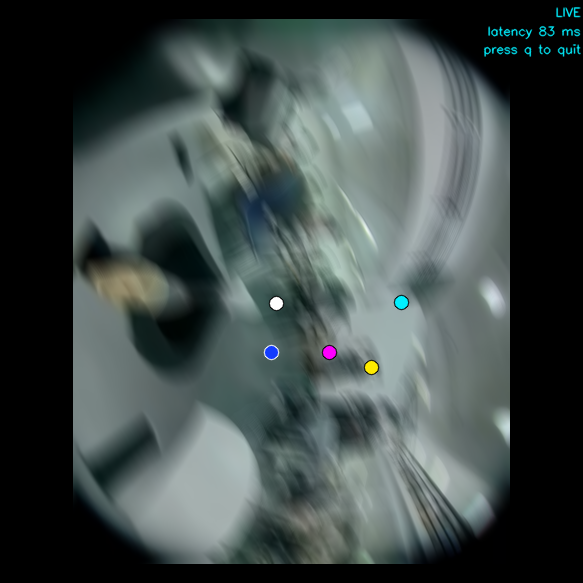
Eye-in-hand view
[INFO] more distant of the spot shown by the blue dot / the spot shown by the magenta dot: the spot shown by the magenta dot
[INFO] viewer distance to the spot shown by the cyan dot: 3.52 m
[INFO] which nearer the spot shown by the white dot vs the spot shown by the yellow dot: the spot shown by the white dot
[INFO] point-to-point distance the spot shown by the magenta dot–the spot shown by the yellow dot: 1.30 m
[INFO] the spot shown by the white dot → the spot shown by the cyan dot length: 4.33 m
